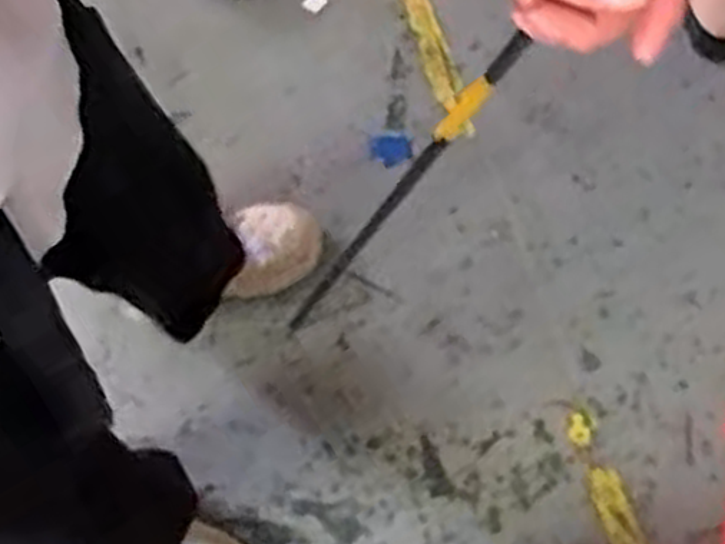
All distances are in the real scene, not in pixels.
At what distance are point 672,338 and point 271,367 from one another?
0.500 meters

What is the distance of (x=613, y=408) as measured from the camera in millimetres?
1324

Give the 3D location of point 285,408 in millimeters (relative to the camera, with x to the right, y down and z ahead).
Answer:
(-92, 163, 1302)

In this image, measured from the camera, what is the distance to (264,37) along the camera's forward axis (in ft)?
4.754

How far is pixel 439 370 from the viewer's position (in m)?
1.326

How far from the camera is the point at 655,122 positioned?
1437 mm

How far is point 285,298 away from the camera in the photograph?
1343 millimetres

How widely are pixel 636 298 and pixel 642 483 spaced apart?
0.738 feet

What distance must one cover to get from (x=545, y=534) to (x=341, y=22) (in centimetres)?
72.1

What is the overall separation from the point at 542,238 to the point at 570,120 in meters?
0.171

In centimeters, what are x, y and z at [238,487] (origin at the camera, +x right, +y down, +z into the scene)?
(-14.4, 24.8, 126.0)

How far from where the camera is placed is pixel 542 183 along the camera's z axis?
1397 millimetres

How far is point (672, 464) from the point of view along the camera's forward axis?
1.299 metres

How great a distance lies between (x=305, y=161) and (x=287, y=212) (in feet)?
0.320

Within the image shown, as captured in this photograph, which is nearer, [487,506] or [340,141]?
[487,506]

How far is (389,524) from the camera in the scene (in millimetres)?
1252

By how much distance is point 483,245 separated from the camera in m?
1.379

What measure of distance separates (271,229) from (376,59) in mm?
308

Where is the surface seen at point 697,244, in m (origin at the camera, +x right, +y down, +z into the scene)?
(0.431, -0.037, 1.376)
